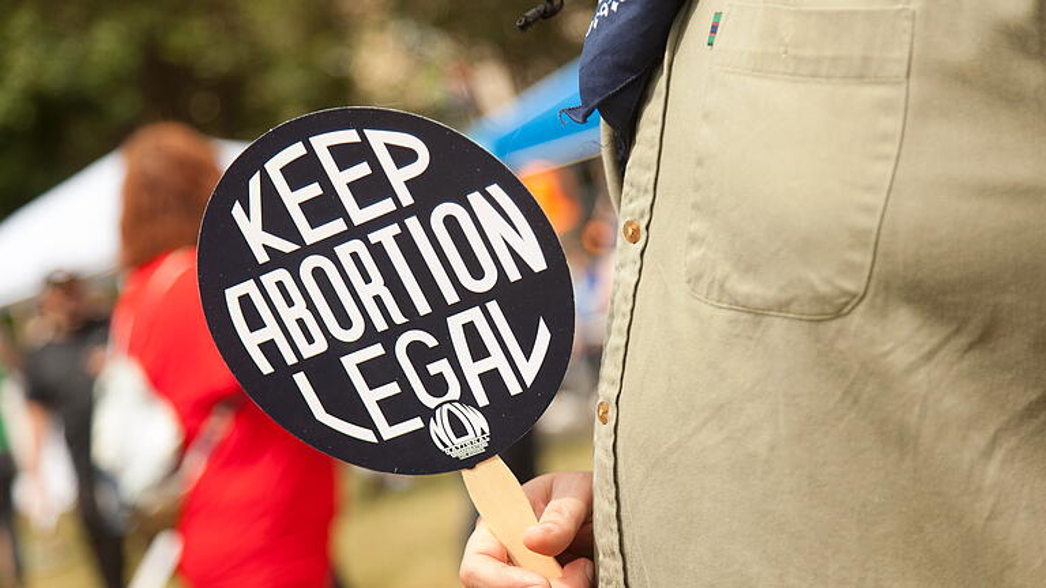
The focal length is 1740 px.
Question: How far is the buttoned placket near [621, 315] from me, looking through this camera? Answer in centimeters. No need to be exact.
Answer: Estimated at 95 cm.

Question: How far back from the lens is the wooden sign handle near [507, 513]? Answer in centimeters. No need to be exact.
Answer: That's 99 cm.

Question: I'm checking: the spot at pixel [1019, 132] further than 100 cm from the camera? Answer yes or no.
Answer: No.

